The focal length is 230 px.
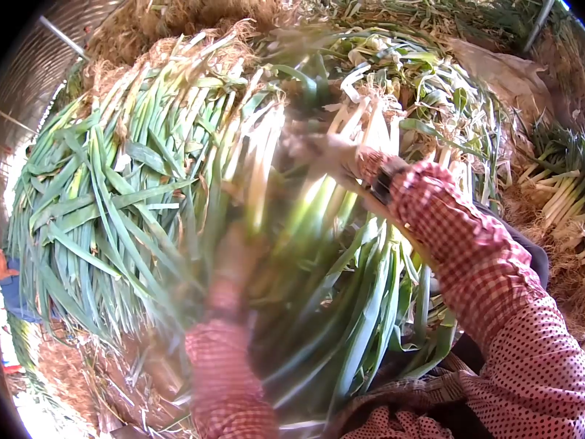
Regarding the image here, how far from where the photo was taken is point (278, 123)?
0.53 metres

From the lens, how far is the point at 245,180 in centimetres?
51.7

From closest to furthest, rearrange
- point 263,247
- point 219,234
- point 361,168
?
1. point 361,168
2. point 263,247
3. point 219,234

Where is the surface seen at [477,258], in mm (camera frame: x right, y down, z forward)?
(189, 37, 171)

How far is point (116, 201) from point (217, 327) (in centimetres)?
34.1

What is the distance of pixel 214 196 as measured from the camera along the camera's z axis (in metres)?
0.47

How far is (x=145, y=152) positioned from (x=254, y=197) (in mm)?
277

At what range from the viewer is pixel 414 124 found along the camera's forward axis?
1.388ft

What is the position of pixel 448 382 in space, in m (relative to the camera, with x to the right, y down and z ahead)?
(0.187, 0.198, 0.169)

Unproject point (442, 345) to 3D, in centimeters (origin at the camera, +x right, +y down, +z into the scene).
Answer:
(26.1, 22.0, 28.4)

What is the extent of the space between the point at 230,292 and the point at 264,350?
0.13m

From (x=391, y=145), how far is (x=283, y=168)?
0.34 meters

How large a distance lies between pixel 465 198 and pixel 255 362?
418mm

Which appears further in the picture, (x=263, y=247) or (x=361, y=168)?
(x=263, y=247)

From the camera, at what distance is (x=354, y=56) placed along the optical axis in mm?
622

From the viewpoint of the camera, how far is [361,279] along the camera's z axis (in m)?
0.34

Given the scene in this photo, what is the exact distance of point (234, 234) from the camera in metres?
0.40

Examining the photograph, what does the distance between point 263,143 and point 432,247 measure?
0.42m

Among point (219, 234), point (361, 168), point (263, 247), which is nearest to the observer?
point (361, 168)

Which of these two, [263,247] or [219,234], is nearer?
[263,247]

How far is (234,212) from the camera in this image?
504mm

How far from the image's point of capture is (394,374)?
316 mm

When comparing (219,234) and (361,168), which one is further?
(219,234)
